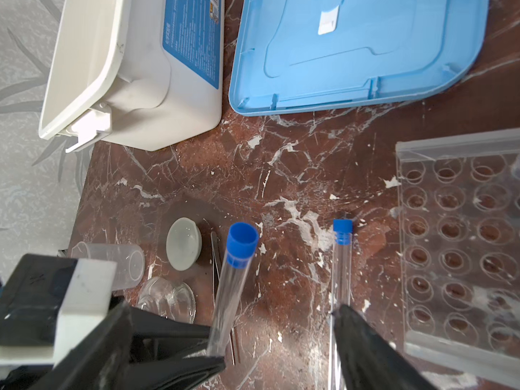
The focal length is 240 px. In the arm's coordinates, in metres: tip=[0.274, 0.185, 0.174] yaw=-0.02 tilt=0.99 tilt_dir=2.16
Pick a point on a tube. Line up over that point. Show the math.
Tube: at (340, 294)
Spot straight below the gripper: (349, 278)
Offset right in the picture: about -0.010 m
Offset up in the picture: about -0.013 m
Picture right, in the arm's axes = (cos(yaw), sin(yaw)) = (cos(-0.02), sin(-0.02)) = (1.000, -0.020)
Picture up, in the arm's axes = (-sin(yaw), cos(yaw)) = (0.020, 1.000)
Move = offset right * picture right + offset up * picture up = -0.010 * (1.000, -0.020) + (-0.013) * (0.020, 1.000) = (-0.010, -0.013) m
Goal = tip + move = (0.274, 0.185) + (-0.010, -0.013) = (0.264, 0.172) m
Length of the move = sqrt((-0.010)^2 + (-0.013)^2) = 0.016 m
Lined up already (within 0.02 m)? 0.016 < 0.02, so yes
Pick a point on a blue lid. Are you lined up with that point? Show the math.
Blue lid: at (398, 14)
Spot straight below the gripper: (349, 278)
Offset right in the picture: about 0.075 m
Offset up in the picture: about 0.218 m
Picture right, in the arm's axes = (cos(yaw), sin(yaw)) = (cos(-0.02), sin(-0.02)) = (1.000, -0.020)
Picture up, in the arm's axes = (-sin(yaw), cos(yaw)) = (0.020, 1.000)
Move = offset right * picture right + offset up * picture up = 0.075 * (1.000, -0.020) + 0.218 * (0.020, 1.000) = (0.079, 0.216) m
Goal = tip + move = (0.274, 0.185) + (0.079, 0.216) = (0.353, 0.401) m
Length of the move = sqrt(0.079^2 + 0.216^2) = 0.230 m
Lined up (within 0.02 m)? 0.230 >= 0.02, so no
